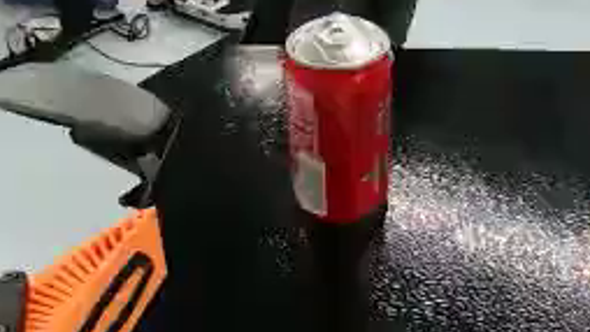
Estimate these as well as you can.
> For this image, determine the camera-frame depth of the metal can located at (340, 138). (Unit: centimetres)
I'd say 28.0 centimetres.
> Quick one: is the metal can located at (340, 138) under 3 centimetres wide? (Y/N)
N
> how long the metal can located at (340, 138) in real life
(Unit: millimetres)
It's 115 millimetres long.
